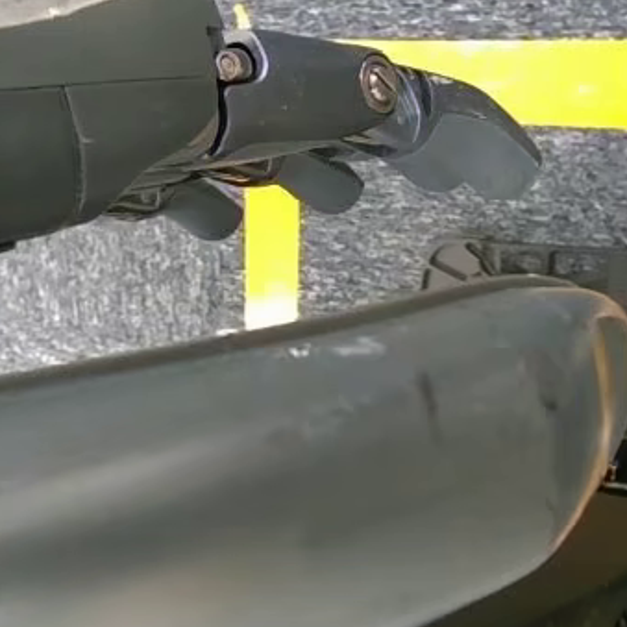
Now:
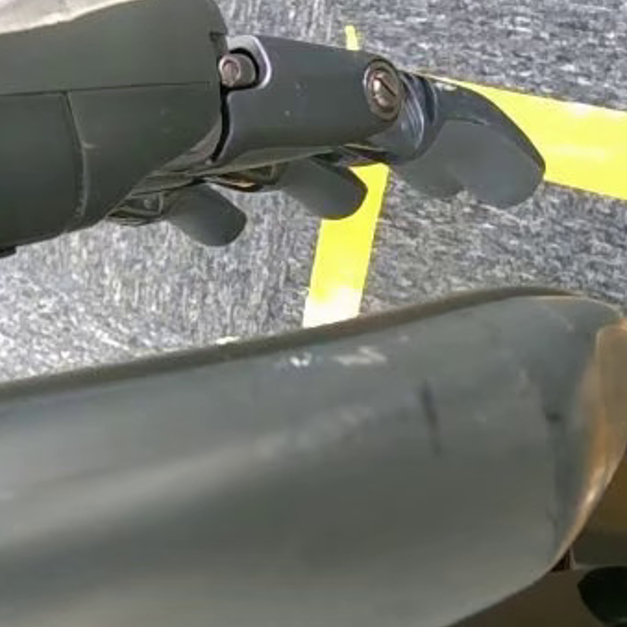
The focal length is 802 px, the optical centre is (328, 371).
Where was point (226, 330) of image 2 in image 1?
[171, 328]
